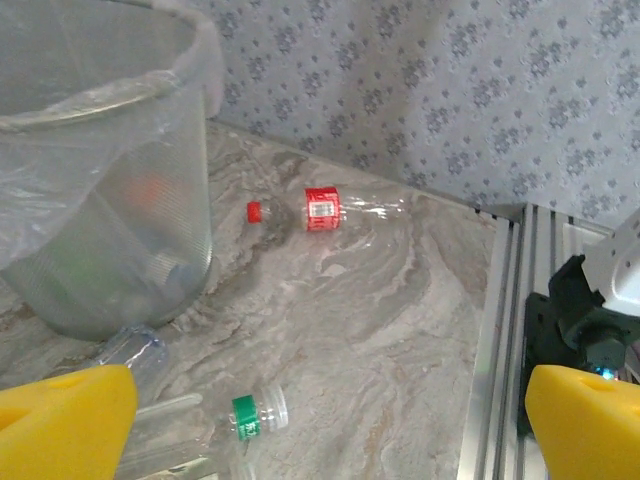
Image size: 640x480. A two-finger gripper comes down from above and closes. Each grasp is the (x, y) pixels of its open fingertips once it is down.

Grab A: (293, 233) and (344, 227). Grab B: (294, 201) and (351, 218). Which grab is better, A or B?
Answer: B

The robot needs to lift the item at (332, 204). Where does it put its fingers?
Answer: [[294, 215], [343, 211]]

